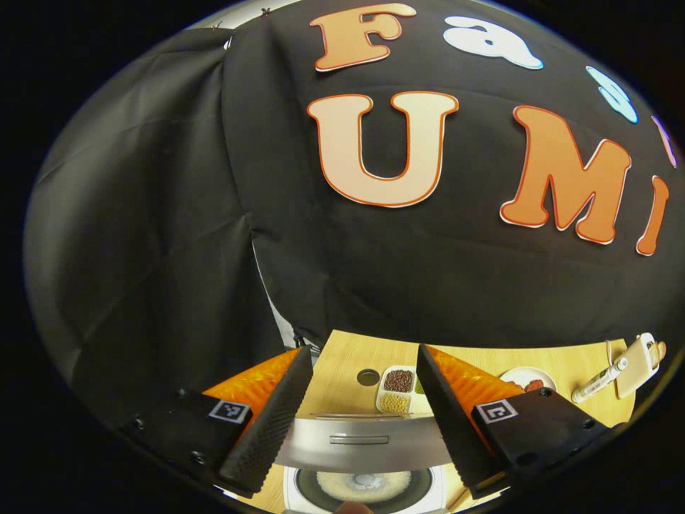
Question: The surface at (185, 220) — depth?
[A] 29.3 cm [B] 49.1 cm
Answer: [B] 49.1 cm

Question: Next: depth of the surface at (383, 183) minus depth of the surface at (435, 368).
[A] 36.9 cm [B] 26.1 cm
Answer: [A] 36.9 cm

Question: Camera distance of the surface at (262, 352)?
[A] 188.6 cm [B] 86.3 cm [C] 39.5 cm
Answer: [B] 86.3 cm

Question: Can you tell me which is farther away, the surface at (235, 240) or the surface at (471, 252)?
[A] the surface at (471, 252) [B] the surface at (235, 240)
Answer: [B] the surface at (235, 240)

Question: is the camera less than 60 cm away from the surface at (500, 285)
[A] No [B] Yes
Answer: [B] Yes

